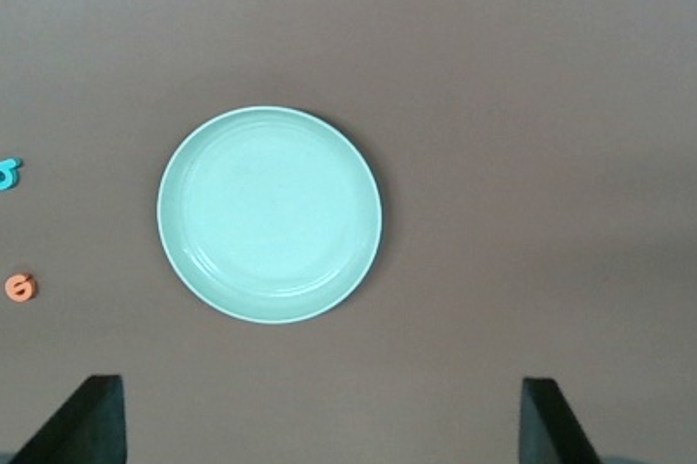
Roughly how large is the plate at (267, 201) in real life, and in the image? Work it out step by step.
Physical size: about 19.8 cm
Opposite edges: (157, 214), (380, 214)
Size in pixels = 380 - 157 = 223 px
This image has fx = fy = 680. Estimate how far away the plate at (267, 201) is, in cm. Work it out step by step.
Depth = focal length * physical size / size in pixels = 680 * 19.8 / 223 = 60.4 cm
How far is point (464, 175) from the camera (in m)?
0.605
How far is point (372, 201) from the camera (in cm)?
58.9
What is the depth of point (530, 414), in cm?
14.0
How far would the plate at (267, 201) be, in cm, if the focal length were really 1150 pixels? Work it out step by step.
Depth = focal length * physical size / size in pixels = 1150 * 19.8 / 223 = 102.1 cm
